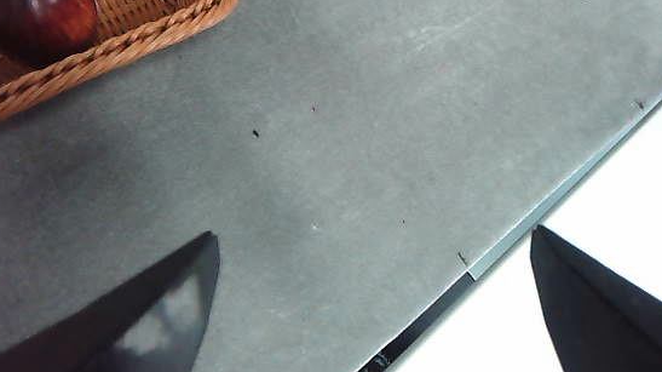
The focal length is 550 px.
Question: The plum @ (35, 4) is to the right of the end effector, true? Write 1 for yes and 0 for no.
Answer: 0

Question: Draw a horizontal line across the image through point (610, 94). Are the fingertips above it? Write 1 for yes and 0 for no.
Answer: 0

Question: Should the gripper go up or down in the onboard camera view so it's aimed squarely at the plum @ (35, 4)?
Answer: up

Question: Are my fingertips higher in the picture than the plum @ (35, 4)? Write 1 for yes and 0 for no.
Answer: 0

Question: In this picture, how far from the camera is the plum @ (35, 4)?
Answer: about 28.0 cm

